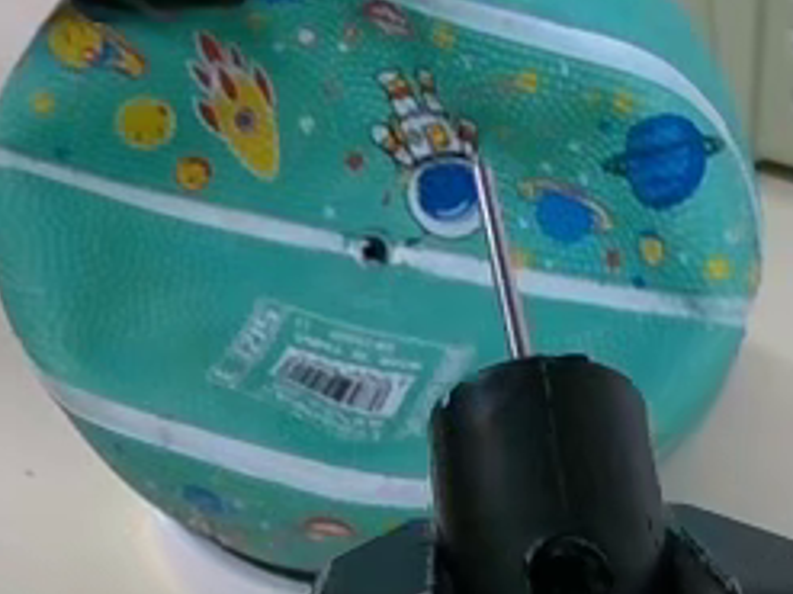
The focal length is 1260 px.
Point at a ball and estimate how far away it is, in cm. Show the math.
Location: (364, 229)
Endpoints: (4, 305), (711, 59)
Size in pixels = √((711 − 4)² + (305 − 59)²) = 749 px
Actual size ≈ 16.0 cm
Depth = focal length × actual size / size in pixels = 1260 × 16.0 / 749 = 26.9 cm
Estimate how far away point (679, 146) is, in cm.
24.3
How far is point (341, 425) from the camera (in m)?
0.26
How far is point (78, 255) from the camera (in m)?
0.28
